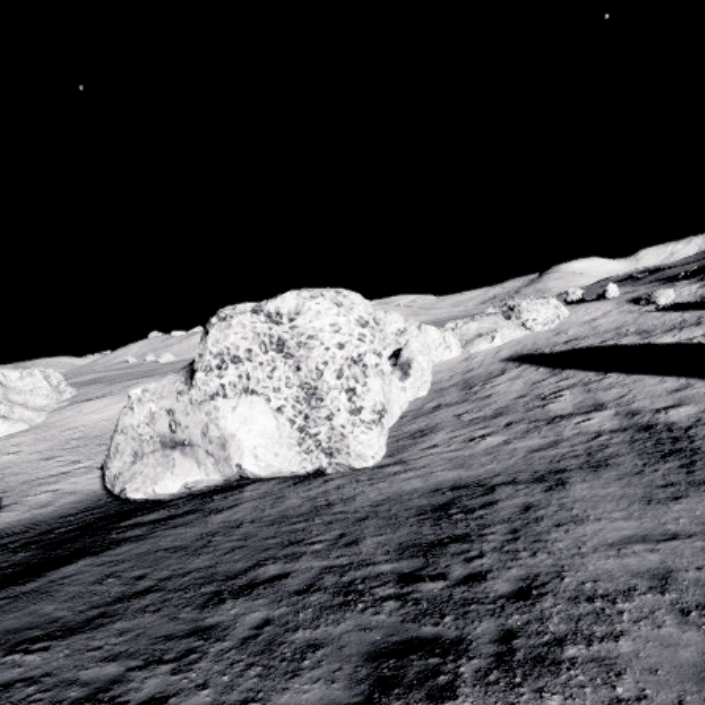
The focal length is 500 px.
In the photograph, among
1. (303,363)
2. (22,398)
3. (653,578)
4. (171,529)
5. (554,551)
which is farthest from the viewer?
(22,398)

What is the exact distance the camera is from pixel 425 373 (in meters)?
31.5

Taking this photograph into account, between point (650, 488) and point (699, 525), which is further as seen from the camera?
point (650, 488)

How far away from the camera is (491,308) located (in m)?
43.3

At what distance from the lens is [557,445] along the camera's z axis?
17.7 meters

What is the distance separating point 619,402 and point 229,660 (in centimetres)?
1910

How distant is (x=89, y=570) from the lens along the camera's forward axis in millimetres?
13220

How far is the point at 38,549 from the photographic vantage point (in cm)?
1687

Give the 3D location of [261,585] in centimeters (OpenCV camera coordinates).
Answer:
(-198, 504, 1030)

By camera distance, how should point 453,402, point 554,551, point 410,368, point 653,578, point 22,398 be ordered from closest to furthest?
1. point 653,578
2. point 554,551
3. point 453,402
4. point 410,368
5. point 22,398

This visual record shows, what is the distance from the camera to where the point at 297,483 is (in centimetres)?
1932

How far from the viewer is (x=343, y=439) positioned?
61.6ft

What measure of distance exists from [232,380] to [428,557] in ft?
35.1

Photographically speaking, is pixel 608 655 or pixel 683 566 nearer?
pixel 608 655

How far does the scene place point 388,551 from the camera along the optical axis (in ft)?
36.7

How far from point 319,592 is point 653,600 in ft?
18.4

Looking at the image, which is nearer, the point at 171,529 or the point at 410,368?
the point at 171,529

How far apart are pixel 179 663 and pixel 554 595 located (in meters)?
6.27

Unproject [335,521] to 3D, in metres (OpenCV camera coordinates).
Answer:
(-0.54, 4.82, 13.89)

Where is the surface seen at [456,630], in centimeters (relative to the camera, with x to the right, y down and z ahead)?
(158, 433, 769)

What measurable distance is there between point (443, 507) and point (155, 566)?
7873 mm

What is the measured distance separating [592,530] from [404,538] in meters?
3.94

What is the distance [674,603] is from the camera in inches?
306
